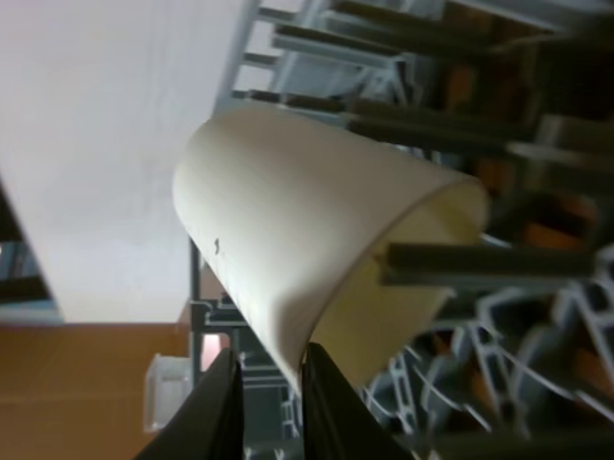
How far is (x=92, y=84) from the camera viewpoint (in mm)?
440

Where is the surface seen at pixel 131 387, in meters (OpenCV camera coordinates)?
(-0.551, 0.496, 1.246)

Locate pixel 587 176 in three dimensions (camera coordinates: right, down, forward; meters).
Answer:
(0.051, -0.010, 0.081)

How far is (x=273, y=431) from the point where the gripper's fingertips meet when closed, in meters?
0.321

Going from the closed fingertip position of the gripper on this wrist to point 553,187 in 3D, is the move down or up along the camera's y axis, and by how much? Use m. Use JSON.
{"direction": "up", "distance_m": 0.042}

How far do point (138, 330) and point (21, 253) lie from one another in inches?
20.90

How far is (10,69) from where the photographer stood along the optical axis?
0.408 meters

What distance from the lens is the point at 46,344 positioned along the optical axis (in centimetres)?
120.3

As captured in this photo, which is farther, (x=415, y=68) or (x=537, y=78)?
(x=415, y=68)

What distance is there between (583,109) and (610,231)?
0.046 metres

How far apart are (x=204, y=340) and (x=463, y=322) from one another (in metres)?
0.277

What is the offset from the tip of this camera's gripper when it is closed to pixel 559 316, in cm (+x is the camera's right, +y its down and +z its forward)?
(9.8, -0.4, 5.9)

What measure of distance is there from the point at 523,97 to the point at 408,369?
14.2cm

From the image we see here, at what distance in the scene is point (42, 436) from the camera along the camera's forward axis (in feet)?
3.587

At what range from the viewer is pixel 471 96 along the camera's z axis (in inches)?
7.86

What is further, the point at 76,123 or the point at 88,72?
the point at 76,123

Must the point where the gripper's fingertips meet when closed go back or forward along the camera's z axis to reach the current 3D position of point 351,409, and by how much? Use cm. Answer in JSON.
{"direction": "back", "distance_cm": 2.9}

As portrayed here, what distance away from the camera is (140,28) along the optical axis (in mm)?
387

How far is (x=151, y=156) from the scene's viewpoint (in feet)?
1.859

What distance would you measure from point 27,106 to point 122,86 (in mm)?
123

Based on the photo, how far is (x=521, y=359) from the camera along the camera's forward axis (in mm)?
165

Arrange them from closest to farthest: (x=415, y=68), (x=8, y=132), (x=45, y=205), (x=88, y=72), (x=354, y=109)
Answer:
1. (x=354, y=109)
2. (x=415, y=68)
3. (x=88, y=72)
4. (x=8, y=132)
5. (x=45, y=205)

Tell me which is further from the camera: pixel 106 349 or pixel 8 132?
pixel 106 349

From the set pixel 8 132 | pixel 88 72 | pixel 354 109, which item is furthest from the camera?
pixel 8 132

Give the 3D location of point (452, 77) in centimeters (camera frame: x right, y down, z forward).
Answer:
(7.3, -7.7, 21.7)

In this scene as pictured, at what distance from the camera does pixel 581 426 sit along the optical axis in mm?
150

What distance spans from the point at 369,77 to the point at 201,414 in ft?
0.851
